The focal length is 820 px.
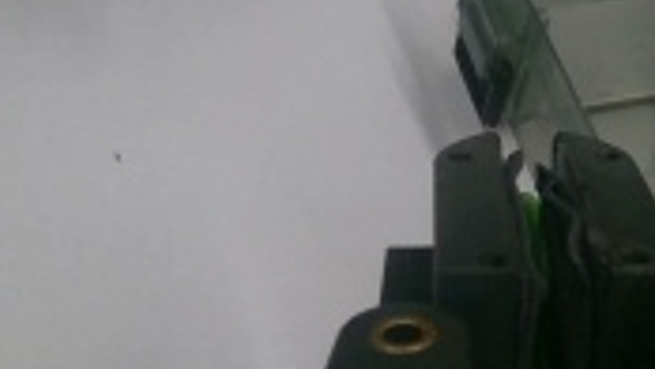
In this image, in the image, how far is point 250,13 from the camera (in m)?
0.24

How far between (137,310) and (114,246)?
0.70 inches

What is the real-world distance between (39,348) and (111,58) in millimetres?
82

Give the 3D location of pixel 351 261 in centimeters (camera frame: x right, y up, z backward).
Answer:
(0.6, -1.8, -19.8)

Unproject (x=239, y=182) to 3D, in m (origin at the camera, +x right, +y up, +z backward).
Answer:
(-0.021, 0.001, -0.210)

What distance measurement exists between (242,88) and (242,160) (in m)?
0.02

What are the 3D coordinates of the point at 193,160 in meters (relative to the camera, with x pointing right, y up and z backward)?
(-0.033, 0.006, -0.213)

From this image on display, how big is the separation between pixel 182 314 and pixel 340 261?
37mm

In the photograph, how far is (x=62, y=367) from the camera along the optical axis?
0.18m

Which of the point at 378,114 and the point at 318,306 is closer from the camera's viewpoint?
the point at 318,306

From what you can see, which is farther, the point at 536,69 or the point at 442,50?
the point at 442,50

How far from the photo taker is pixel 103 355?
7.30 inches

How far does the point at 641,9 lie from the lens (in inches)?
7.55

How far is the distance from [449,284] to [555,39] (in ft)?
0.44

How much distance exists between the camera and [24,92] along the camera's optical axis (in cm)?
22.5

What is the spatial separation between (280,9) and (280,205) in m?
0.07

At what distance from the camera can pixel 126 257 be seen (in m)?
0.20

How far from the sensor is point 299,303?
0.630 feet

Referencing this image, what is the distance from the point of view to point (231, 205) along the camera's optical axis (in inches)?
8.11

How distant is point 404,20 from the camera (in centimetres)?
24.3
